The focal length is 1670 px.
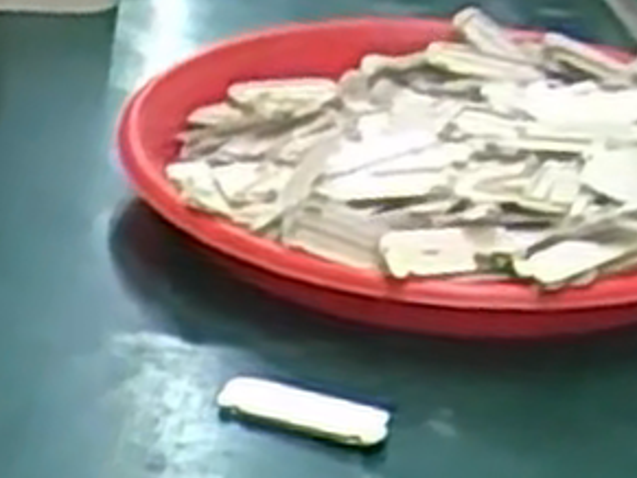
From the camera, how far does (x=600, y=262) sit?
0.619 meters

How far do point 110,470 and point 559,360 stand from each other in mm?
180

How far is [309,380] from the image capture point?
60.4cm

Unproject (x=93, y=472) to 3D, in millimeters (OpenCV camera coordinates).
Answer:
(-73, 75, 556)

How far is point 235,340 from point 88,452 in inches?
3.39

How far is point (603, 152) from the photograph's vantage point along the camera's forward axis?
0.664m

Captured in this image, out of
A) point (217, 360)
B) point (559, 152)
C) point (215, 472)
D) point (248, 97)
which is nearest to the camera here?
point (215, 472)

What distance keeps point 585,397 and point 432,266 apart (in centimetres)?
7.6

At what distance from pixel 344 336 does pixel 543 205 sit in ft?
0.300

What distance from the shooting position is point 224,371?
24.05 inches

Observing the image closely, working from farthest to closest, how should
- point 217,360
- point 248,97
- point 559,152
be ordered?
point 248,97
point 559,152
point 217,360

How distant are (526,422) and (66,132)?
0.331 meters

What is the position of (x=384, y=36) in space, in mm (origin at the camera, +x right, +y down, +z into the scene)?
(33, -102, 841)

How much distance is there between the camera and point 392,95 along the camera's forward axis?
0.820 metres

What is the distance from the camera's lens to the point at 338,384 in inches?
23.69

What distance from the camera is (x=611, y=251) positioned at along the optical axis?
0.622 m

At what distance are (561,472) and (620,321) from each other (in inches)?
3.06

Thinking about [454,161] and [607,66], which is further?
[607,66]

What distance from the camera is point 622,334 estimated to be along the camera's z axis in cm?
64.4

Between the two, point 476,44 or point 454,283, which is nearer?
point 454,283

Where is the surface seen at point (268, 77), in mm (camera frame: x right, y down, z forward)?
(-25, -81, 843)

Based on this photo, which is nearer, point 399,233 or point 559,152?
point 399,233

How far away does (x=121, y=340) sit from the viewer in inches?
24.64
